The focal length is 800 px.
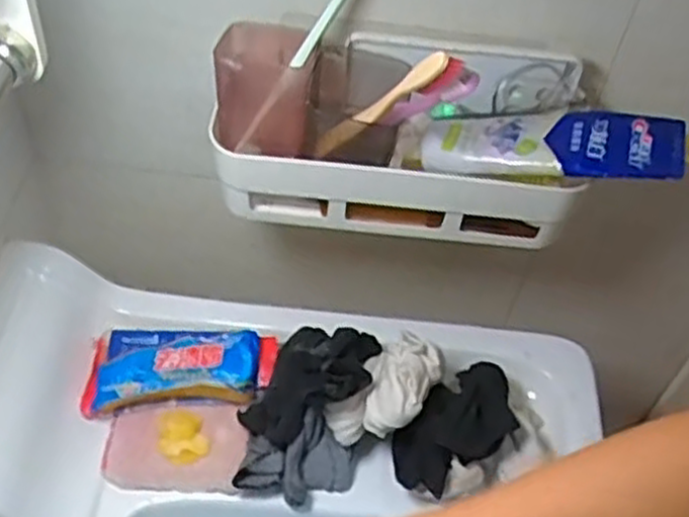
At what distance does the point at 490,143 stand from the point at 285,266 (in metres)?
0.304

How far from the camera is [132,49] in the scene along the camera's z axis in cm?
59.0

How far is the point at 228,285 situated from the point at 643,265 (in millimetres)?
401

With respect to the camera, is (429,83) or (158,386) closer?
(429,83)

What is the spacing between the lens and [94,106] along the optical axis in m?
0.638

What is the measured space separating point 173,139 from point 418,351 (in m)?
0.263

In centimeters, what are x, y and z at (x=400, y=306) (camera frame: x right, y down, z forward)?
(5.8, 5.0, 83.8)

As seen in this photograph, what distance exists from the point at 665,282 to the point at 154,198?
1.613 feet

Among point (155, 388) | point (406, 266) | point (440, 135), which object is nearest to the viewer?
point (440, 135)

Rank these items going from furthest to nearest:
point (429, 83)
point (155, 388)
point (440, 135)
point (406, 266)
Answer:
1. point (406, 266)
2. point (155, 388)
3. point (440, 135)
4. point (429, 83)

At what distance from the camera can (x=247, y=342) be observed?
24.80 inches

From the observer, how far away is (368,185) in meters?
0.529

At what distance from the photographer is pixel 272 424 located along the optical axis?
58.7 cm

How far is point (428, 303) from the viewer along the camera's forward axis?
0.833 meters

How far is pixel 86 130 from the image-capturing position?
65.6 cm

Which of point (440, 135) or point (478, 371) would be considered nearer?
point (440, 135)

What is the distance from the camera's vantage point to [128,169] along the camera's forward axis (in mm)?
685

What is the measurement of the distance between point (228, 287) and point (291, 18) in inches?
12.35

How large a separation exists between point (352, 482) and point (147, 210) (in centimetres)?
30.2

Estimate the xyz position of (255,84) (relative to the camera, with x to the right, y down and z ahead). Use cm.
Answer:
(-5.7, -11.1, 51.5)

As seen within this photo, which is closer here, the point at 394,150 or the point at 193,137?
the point at 394,150

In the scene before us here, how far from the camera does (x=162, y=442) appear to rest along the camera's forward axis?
60.2cm

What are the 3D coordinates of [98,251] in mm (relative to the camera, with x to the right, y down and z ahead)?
(-230, -6, 748)
